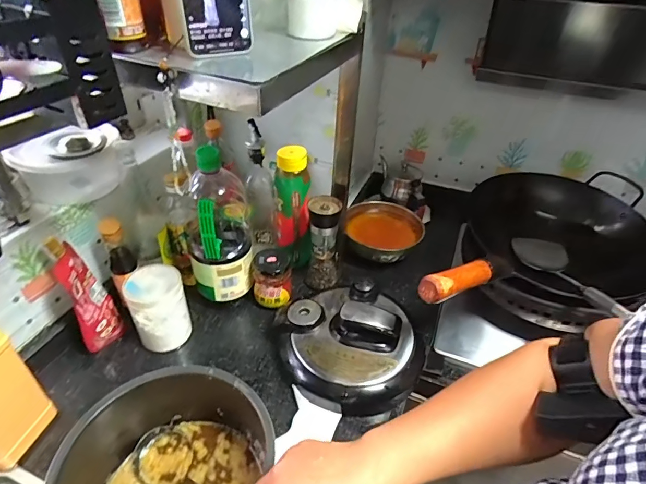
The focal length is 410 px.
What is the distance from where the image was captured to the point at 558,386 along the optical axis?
0.346 m

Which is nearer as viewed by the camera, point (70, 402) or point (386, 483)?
point (386, 483)

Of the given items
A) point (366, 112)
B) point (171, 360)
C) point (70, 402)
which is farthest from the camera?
point (366, 112)

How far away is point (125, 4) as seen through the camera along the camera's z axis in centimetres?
41.4

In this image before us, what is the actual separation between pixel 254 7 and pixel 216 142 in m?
0.299

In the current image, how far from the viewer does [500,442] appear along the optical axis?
1.103 ft

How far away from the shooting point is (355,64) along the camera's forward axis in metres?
0.599

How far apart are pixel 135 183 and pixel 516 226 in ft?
2.304

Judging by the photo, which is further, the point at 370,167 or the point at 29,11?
the point at 370,167

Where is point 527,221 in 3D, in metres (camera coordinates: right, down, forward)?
(0.396, -0.039, 0.791)

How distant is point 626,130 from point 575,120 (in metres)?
0.089

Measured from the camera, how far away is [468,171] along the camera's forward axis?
0.998 metres

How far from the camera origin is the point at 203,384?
19.56 inches

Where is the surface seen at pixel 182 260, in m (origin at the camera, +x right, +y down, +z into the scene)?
(-0.266, 0.035, 0.777)

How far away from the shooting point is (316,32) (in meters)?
0.521

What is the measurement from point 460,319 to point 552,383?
0.387m

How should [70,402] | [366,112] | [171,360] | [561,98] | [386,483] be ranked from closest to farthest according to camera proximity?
[386,483] < [70,402] < [171,360] < [561,98] < [366,112]

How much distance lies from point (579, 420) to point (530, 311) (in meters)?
0.368

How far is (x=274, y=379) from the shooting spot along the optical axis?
0.636 m

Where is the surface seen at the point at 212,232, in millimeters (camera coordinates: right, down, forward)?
(-172, -14, 633)

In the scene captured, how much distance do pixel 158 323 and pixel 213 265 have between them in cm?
12.2

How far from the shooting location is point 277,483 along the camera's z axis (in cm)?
32.6

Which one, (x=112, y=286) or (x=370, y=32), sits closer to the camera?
(x=112, y=286)
